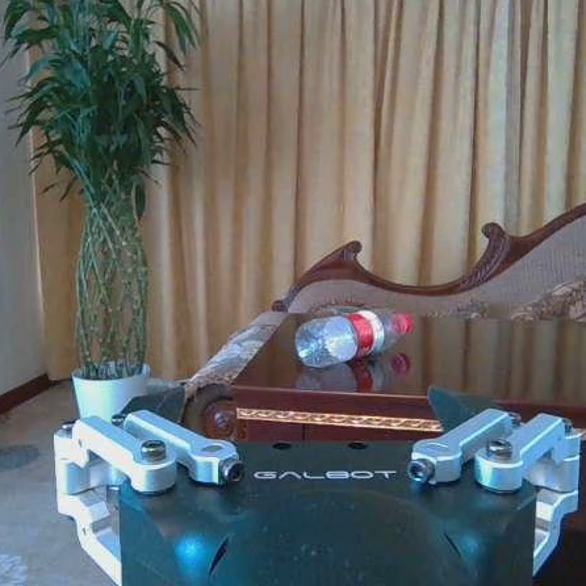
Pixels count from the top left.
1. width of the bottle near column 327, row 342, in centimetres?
6
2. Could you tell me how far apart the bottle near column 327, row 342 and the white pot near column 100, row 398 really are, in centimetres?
171
